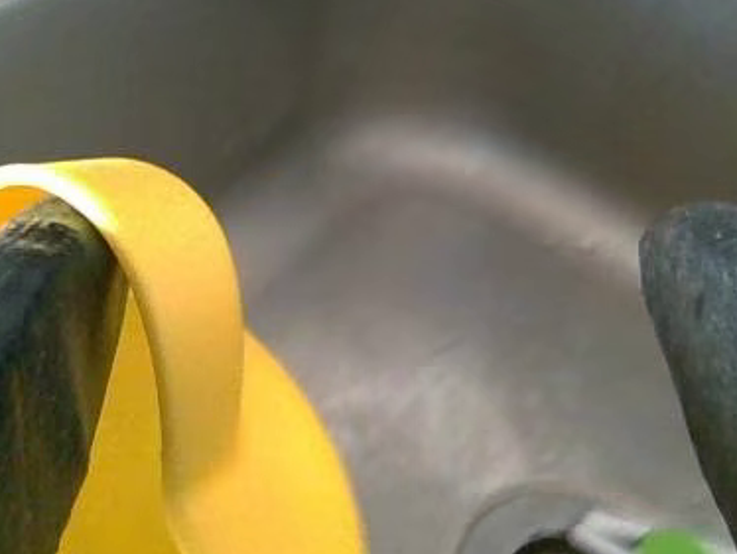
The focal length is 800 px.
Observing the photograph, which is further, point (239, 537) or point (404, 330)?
point (404, 330)

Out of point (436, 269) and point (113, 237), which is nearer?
point (113, 237)

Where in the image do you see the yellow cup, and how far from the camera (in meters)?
[201,523], 0.095 meters

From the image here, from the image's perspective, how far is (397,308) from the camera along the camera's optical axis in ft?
1.05

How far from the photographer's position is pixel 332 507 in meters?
0.11

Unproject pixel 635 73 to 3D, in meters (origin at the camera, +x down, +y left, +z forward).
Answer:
(-0.074, -0.096, 0.282)

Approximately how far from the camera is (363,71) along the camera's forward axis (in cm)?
31.5

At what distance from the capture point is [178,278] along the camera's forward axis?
88mm

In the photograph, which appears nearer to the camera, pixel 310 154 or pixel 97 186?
pixel 97 186

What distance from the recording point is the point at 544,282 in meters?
0.33

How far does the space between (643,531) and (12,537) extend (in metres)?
0.26

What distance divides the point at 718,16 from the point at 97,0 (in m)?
0.19

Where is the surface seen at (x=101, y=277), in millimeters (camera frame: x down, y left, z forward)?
(0, 28, 81)

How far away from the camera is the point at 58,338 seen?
0.232 ft

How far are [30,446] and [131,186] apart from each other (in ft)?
0.11

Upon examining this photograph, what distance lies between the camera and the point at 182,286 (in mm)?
88

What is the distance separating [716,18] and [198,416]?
9.10 inches

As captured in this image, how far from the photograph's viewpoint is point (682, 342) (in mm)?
88
